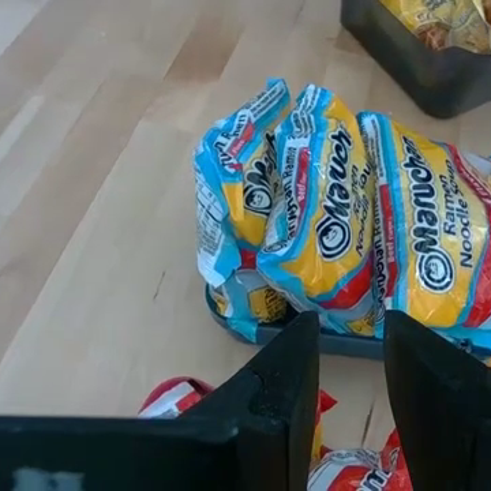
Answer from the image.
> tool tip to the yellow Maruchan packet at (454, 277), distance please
5.0 inches
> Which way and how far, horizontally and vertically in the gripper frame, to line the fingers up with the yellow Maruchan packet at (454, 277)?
right: 2.5 inches, down: 1.3 inches
